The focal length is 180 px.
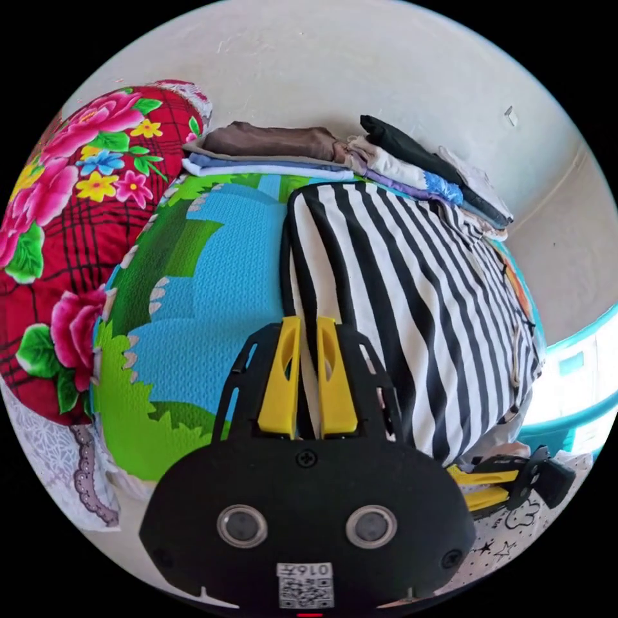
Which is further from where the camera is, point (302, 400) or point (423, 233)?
point (423, 233)

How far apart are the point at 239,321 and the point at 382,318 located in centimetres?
21.8

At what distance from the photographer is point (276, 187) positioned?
0.386 m

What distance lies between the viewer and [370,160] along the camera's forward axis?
0.465 m

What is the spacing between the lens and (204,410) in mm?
180

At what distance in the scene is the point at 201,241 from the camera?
269 mm

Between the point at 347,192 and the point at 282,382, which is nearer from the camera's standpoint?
the point at 282,382

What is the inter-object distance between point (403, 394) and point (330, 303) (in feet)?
0.590

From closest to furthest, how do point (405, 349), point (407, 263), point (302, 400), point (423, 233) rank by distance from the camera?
point (302, 400) → point (405, 349) → point (407, 263) → point (423, 233)

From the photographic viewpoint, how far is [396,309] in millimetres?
293

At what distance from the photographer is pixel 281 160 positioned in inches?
15.14

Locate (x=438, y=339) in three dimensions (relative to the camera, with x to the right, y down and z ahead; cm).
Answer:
(23.8, 4.5, 29.1)

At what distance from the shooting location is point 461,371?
277 mm

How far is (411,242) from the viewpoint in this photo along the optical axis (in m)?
0.399

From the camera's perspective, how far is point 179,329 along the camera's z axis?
0.673ft

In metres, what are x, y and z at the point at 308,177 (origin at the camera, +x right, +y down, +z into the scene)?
(-0.008, -0.396, 0.436)

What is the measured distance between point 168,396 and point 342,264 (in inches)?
12.40

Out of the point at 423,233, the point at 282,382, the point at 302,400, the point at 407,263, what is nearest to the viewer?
the point at 282,382

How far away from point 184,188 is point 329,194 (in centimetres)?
37.2

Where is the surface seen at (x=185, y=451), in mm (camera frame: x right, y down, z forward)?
(-155, 167, 152)

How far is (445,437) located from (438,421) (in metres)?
0.045

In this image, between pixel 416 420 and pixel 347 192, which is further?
pixel 347 192

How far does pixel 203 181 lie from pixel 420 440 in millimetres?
721
